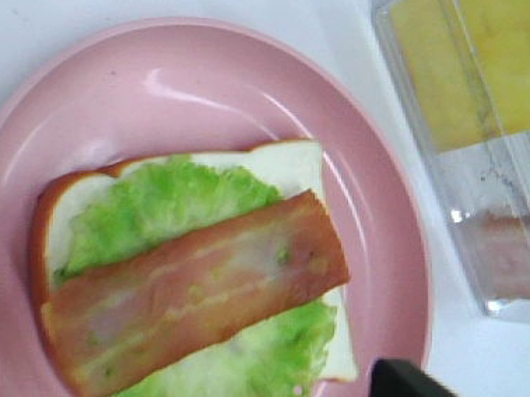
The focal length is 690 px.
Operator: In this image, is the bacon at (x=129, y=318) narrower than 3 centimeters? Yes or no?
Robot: no
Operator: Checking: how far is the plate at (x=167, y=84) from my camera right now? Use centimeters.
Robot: 28.9 centimeters
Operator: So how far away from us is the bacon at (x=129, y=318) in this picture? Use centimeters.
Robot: 24.6 centimeters
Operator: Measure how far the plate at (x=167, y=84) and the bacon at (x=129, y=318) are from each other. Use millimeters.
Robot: 103 millimeters
